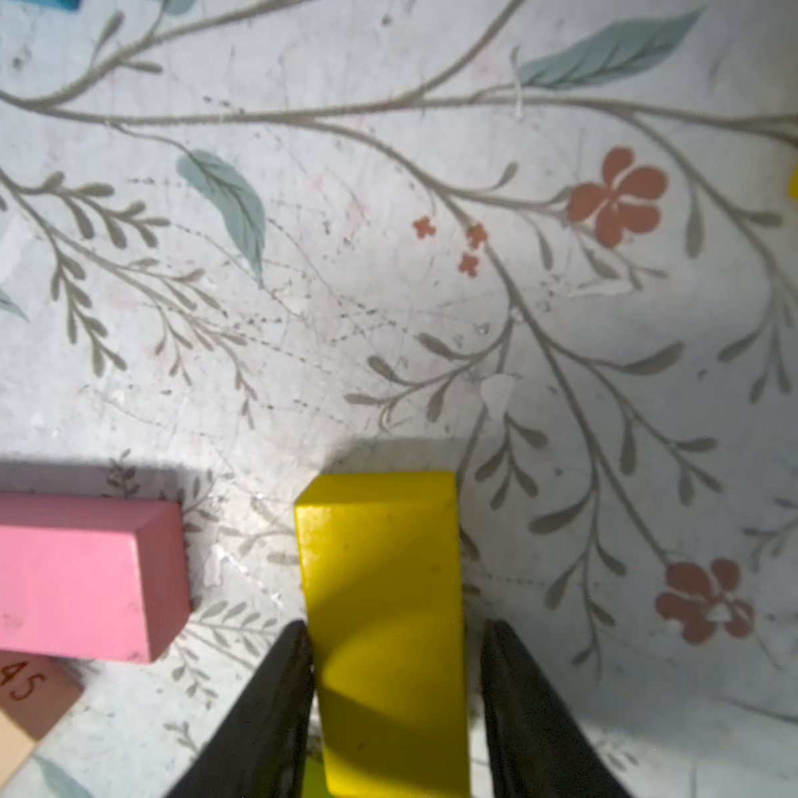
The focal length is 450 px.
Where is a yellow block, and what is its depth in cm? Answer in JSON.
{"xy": [378, 544], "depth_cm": 8.0}
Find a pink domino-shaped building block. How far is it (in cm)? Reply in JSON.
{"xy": [19, 572], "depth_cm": 9.4}
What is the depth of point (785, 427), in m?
0.083
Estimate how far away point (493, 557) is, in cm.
9.5
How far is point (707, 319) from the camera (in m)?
0.082
